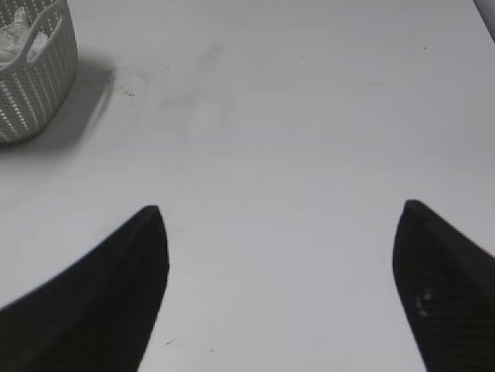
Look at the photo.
The gap between the jaw tips and the basket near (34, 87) is about 0.344 m.
